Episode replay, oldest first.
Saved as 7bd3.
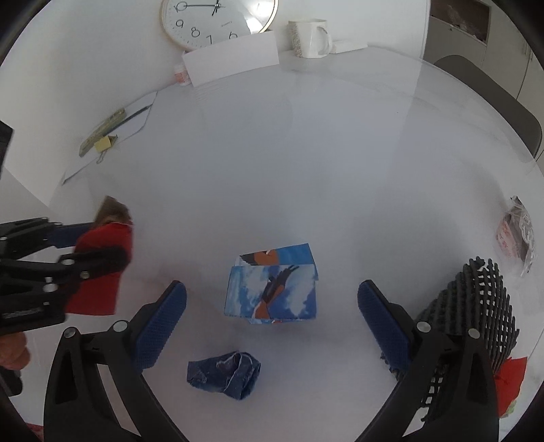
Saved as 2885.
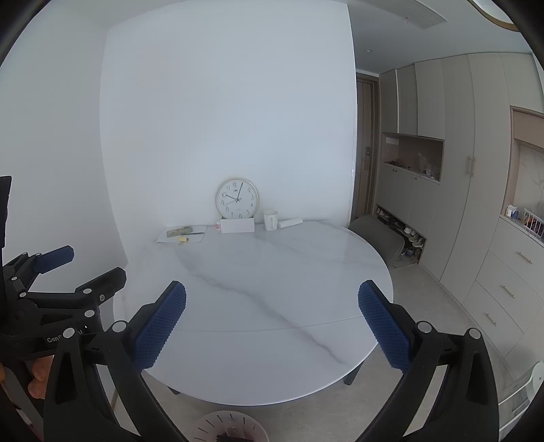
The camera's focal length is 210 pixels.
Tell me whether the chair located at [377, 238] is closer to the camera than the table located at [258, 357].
no
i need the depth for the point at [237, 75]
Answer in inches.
37.2 inches
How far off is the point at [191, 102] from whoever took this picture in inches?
38.6 inches
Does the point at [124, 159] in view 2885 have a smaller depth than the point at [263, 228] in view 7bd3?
no
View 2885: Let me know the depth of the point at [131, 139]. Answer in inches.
39.7 inches
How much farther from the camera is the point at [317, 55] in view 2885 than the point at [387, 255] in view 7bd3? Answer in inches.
30.1 inches
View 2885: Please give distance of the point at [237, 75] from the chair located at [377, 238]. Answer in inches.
46.0 inches
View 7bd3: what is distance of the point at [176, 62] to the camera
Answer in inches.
14.2 inches
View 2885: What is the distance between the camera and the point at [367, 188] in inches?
117.9 inches
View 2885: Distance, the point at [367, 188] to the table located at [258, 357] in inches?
121.3 inches
